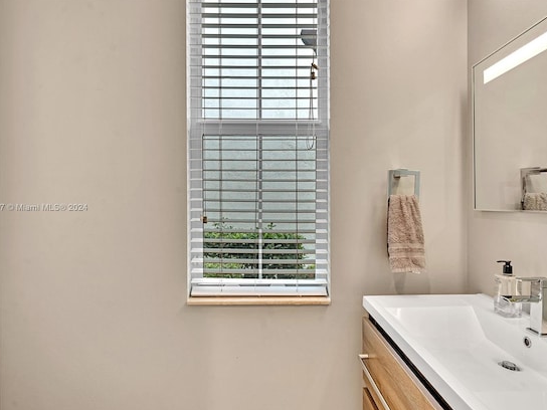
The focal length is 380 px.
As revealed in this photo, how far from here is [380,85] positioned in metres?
1.63

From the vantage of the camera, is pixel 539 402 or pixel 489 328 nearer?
pixel 539 402

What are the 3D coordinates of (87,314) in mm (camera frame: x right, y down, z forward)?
(-795, 468, 1661)

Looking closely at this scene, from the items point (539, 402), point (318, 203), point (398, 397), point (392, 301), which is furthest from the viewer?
point (318, 203)

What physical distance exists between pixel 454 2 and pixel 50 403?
2.44 meters

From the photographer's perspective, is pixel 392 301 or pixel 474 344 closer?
pixel 474 344

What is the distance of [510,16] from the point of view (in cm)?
135

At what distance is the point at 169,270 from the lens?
5.44 feet

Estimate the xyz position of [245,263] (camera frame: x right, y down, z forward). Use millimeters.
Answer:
(-123, 264, 1725)

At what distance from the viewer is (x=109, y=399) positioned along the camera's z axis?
1.66m

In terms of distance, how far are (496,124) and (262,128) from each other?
3.03 ft

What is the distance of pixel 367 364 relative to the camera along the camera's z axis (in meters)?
1.49

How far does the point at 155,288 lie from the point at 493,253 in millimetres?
1374

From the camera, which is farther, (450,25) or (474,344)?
(450,25)

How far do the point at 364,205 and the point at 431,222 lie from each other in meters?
0.30

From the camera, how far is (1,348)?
1.67m

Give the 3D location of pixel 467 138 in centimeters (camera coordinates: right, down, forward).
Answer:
(83, -29, 164)

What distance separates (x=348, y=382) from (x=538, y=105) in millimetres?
1275

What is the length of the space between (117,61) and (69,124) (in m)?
0.33

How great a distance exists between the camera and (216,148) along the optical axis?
1.71 m

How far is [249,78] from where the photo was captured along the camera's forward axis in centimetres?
169

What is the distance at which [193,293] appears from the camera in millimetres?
1681

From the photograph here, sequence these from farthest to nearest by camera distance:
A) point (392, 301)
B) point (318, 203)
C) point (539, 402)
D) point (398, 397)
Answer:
point (318, 203) → point (392, 301) → point (398, 397) → point (539, 402)
